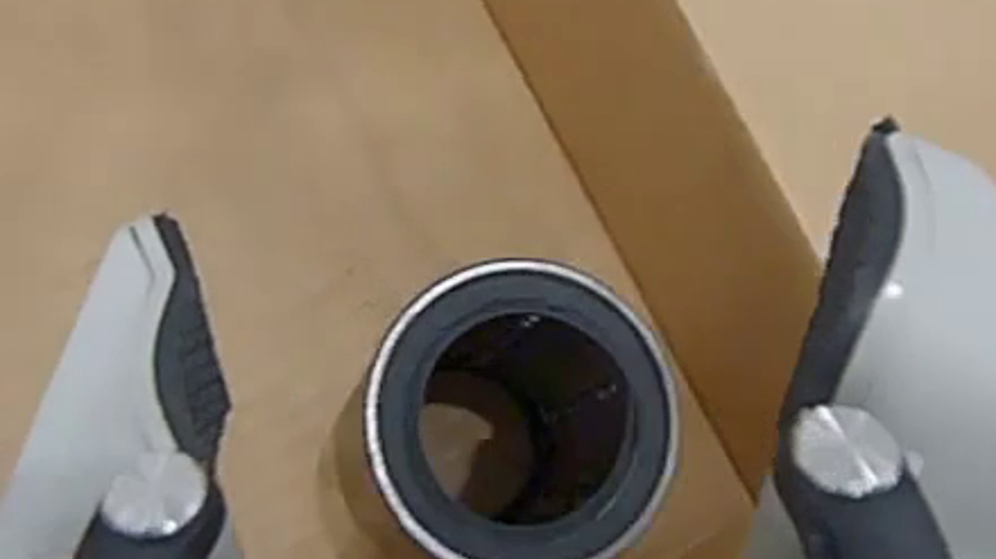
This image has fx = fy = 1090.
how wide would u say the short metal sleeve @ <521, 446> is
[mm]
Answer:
That'd be about 52 millimetres.
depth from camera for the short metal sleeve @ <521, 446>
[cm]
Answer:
Approximately 23.0 centimetres.
